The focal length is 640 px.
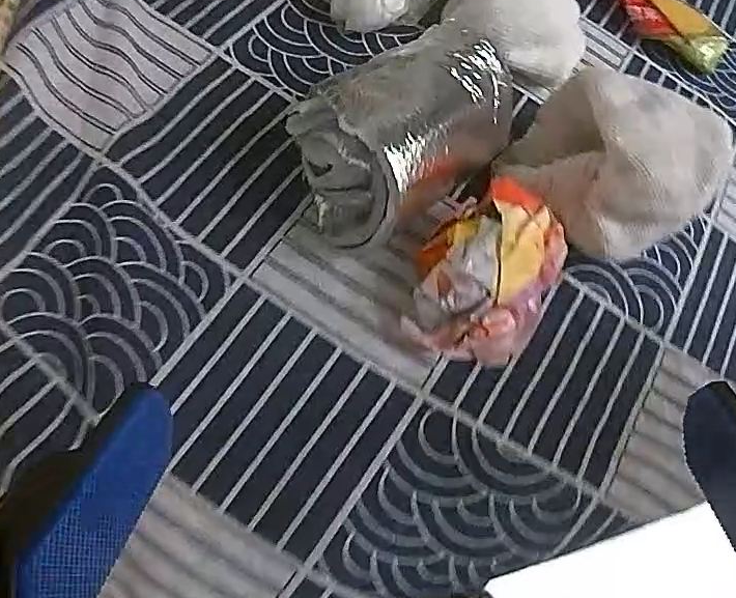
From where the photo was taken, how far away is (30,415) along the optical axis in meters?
0.19

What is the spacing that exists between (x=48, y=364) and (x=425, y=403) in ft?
0.43

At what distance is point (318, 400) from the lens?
21.6 centimetres

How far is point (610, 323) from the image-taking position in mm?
244

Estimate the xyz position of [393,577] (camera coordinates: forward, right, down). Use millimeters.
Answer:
(199, 7, 93)

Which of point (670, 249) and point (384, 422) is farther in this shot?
point (670, 249)

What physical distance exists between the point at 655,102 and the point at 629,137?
0.02 metres

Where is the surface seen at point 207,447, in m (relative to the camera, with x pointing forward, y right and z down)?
(0.203, -0.053, 0.049)

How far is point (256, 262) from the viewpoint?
229mm

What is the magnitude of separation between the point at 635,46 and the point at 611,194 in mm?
156

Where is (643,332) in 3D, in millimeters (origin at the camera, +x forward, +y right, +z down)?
(246, 112, 16)

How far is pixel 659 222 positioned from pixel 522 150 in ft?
0.20

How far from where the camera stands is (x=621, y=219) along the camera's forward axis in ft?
0.68

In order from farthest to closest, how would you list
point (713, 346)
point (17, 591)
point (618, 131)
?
point (713, 346) > point (618, 131) > point (17, 591)

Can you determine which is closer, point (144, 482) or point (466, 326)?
point (144, 482)

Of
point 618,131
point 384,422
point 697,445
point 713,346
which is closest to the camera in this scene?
point 697,445

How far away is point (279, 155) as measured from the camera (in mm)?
245

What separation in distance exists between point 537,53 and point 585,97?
2.44 inches

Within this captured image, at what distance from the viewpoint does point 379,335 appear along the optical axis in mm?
228

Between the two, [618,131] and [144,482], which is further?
[618,131]

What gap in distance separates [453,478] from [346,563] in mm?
47

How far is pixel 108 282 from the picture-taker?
21.5 cm

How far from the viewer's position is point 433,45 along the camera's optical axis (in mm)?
215
